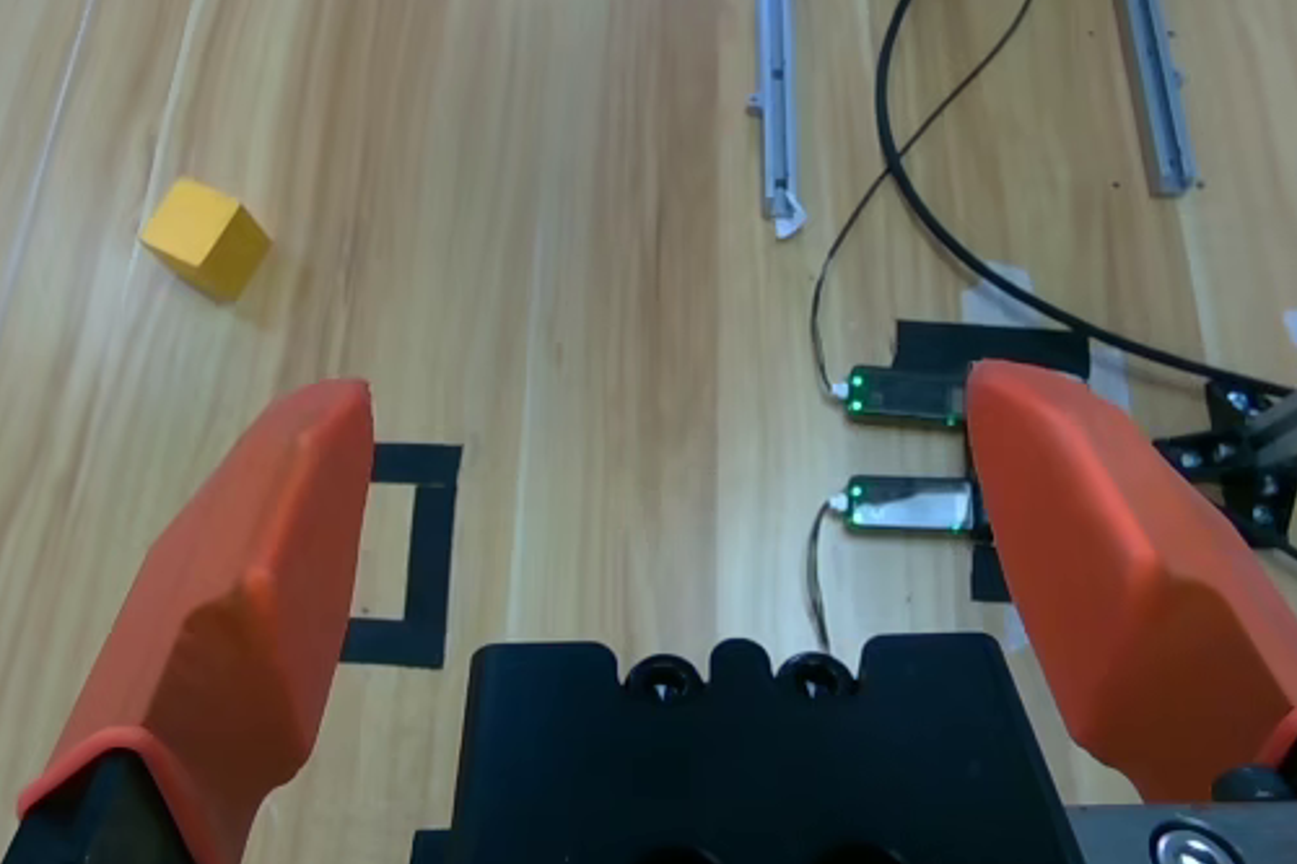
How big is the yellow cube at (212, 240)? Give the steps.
True size ≈ 5.4 cm
Endpoints: (159, 205), (254, 268)
Size in the image = √((254 − 159)² + (268 − 205)²) = 114 px
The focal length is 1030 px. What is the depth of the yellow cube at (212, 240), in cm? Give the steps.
Depth = focal length × true size / size in the image = 1030 × 5.4 / 114 = 48.8 cm
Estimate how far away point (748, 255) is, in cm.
50.6
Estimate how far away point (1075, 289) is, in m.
0.483
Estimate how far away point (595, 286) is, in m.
0.507
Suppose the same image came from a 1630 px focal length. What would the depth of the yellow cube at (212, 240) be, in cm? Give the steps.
Depth = focal length × true size / size in the image = 1630 × 5.4 / 114 = 77.2 cm
